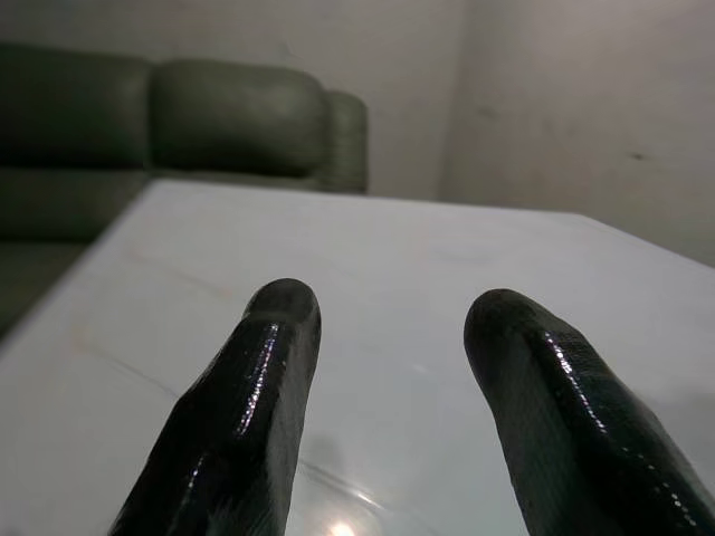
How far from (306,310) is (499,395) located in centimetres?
4.0

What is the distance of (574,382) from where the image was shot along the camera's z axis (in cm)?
6.5

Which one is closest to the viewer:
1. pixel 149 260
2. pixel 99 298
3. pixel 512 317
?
pixel 512 317

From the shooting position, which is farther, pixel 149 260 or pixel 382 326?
pixel 149 260

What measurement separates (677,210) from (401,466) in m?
0.86

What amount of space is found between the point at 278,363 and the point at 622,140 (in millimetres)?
1057

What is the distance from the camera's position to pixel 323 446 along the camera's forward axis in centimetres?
23.0

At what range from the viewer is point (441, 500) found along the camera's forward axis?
8.19 inches

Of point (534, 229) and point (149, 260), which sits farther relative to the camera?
point (534, 229)

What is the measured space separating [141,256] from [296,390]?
0.40 m

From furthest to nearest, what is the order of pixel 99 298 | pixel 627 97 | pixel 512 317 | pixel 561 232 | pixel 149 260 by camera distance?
pixel 627 97, pixel 561 232, pixel 149 260, pixel 99 298, pixel 512 317

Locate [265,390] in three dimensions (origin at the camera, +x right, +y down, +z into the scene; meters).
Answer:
(-0.014, 0.017, 0.063)

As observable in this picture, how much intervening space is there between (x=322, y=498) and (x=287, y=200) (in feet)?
2.30

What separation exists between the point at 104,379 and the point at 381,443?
159 millimetres

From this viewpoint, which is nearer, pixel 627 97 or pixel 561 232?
pixel 561 232

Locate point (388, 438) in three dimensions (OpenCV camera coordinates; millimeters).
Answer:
(14, 91, 241)

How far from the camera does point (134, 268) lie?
393 millimetres

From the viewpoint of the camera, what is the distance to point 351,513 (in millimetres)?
196

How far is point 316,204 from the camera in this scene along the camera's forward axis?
0.84m

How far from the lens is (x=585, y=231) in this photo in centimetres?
77.0

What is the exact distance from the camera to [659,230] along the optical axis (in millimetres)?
859

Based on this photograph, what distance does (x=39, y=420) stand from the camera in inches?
8.57

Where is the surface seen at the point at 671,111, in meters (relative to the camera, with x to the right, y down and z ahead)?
(0.579, -0.296, 0.841)
